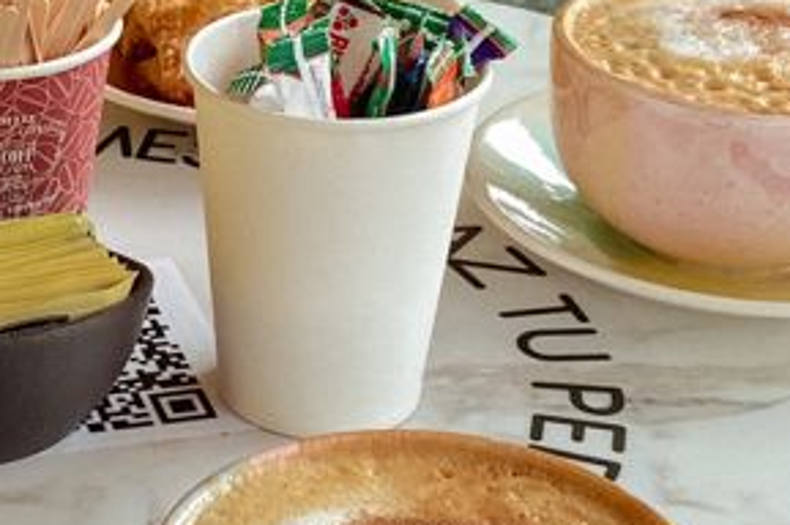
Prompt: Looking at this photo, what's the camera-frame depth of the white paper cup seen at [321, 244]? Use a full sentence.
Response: The distance between the lens and the white paper cup seen at [321, 244] is 788mm.

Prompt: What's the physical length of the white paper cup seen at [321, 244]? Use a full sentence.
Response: In the real world, the longest dimension of the white paper cup seen at [321, 244] is about 104mm.

